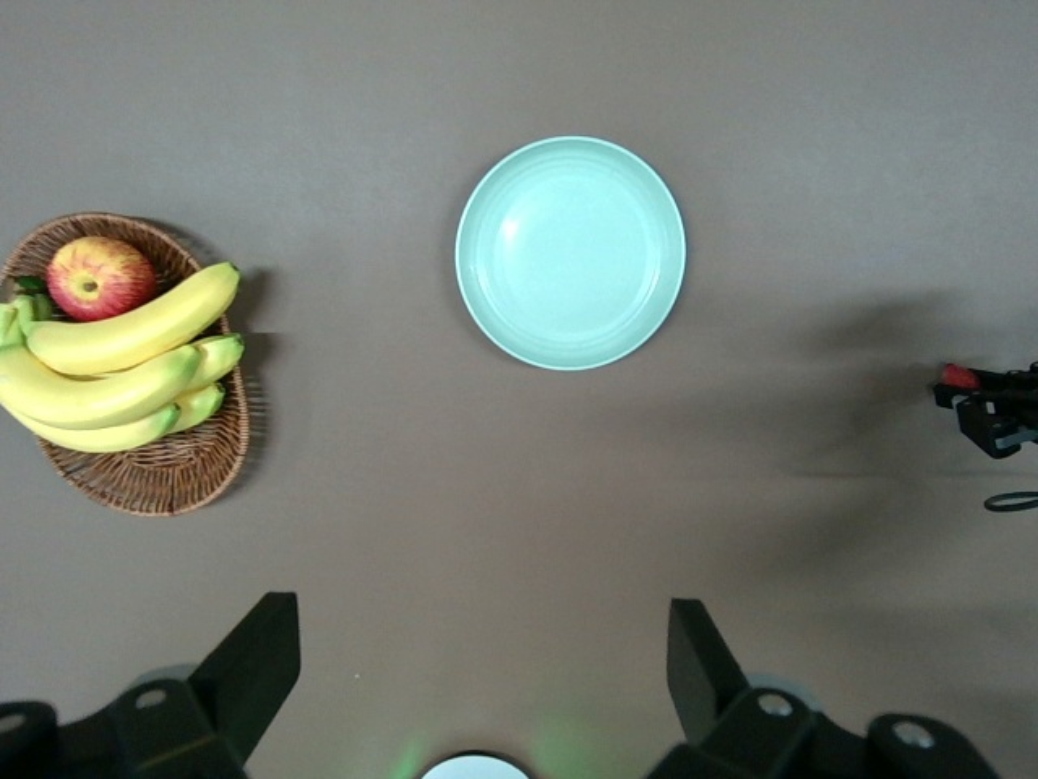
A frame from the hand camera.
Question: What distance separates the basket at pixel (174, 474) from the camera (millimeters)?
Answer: Roughly 608 millimeters.

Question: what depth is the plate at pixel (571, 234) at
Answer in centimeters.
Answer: 56.1 centimeters.

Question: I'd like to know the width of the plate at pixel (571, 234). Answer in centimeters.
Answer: 19.8 centimeters wide.

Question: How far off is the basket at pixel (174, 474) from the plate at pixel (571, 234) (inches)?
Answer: My estimate is 17.5 inches.

